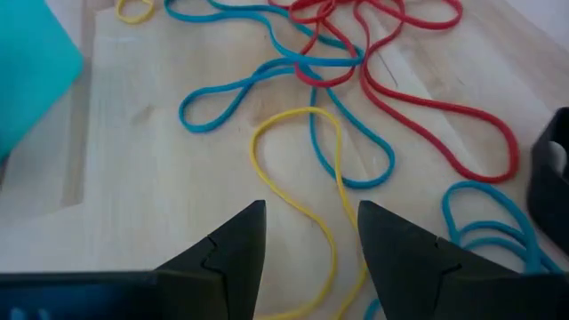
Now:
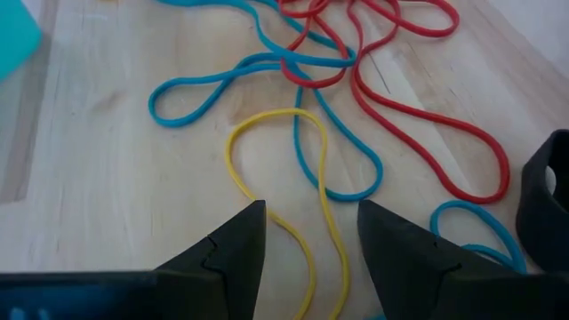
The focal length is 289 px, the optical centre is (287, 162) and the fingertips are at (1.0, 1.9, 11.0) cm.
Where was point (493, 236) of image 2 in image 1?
[505, 213]
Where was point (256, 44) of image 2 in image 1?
[271, 50]
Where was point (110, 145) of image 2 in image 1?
[149, 151]
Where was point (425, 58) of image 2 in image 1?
[431, 50]
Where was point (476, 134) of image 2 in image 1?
[484, 118]
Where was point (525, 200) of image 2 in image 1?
[535, 178]
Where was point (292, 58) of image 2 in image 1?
[304, 61]
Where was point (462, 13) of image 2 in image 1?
[465, 4]
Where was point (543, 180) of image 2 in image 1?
[551, 159]
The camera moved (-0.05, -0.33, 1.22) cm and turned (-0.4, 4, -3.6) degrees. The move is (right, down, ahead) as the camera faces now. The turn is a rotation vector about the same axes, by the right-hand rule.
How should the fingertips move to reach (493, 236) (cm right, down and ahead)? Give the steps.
In image 1: (505, 213)
Lens distortion: small
Without the rotation = (505, 213) rotated by (0.4, -4, 3.6) degrees = (471, 221)
Parallax in x = 471 - 493 = -22 px
Pixels from centre = 471 - 287 = 184 px
Depth = (focal length * move right - pixels from centre * move ahead) / parallax = (289 * (-0.05) - 184 * 1.22) / (-22) = (-14.45 - 224.48) / (-22) = -238.93 / (-22) = 10.9 cm
Right of the camera = (x - centre x) * depth / focal length = (493 - 287) * 10.9 / 289 = 7.8 cm
Down from the camera = (y - centre y) * depth / focal length = (236 - 162) * 10.9 / 289 = 2.8 cm
From the fingertips = (right, down, depth) - fingertips = (7.8, 2.8, 10.9) - (1.0, 1.9, 11.0) = (6.8, 0.9, -0.1) cm
Between the fingers? no
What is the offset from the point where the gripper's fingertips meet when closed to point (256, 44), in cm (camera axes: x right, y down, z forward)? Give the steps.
In image 1: (271, 50)
Lens distortion: small
Without the rotation = (271, 50) rotated by (0.4, -4, 3.6) degrees = (258, 46)
Parallax in x = 258 - 256 = 2 px, too small to triangulate
Estimated depth: about 15.4 cm
Right of the camera = (x - centre x) * depth / focal length = (256 - 287) * 15.4 / 289 = -1.7 cm
Down from the camera = (y - centre y) * depth / focal length = (44 - 162) * 15.4 / 289 = -6.3 cm
From the fingertips = (right, down, depth) - fingertips = (-1.7, -6.3, 15.4) - (1.0, 1.9, 11.0) = (-2.7, -8.2, 4.4) cm
Between the fingers? no
